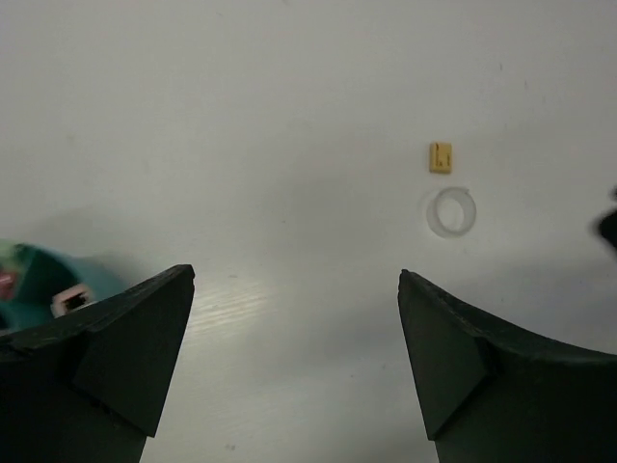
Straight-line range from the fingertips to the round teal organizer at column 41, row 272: 25cm.
